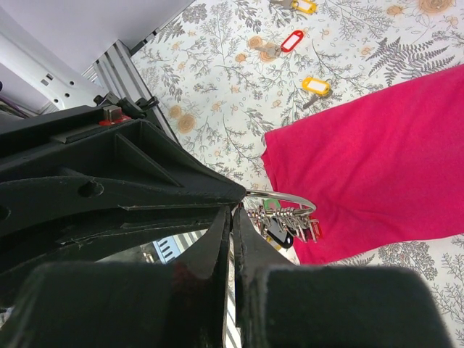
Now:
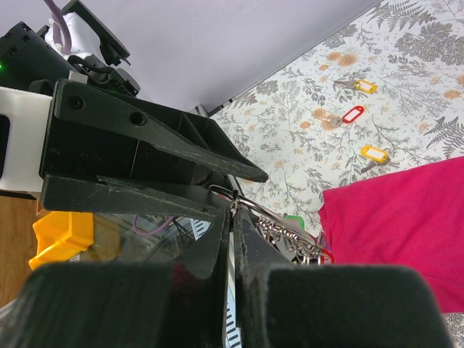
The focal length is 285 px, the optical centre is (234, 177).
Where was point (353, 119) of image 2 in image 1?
[292, 46]
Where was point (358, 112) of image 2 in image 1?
[297, 37]
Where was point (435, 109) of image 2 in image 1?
[377, 30]
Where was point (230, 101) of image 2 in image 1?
[154, 33]
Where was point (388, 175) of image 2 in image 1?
[330, 109]
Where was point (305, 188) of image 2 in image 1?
[246, 131]
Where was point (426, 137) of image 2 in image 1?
[368, 63]
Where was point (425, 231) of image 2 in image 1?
[368, 167]
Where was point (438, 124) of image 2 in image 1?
[381, 47]
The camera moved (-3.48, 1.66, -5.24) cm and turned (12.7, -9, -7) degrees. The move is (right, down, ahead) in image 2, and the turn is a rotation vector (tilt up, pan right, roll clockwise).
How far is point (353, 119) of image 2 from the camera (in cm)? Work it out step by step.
Same point in image 1: (292, 46)
Lens distortion: small
With the camera's turn undone = (292, 46) rotated by (-12.7, 9, 7) degrees = (346, 122)
Parallax in x = 346 − 353 = -7 px, too small to triangulate
Depth ≈ 56.6 cm
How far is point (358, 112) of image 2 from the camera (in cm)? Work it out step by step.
Same point in image 1: (297, 37)
Lens distortion: small
With the camera's turn undone = (297, 37) rotated by (-12.7, 9, 7) degrees = (352, 115)
Parallax in x = 352 − 358 = -6 px, too small to triangulate
Depth ≈ 56.9 cm
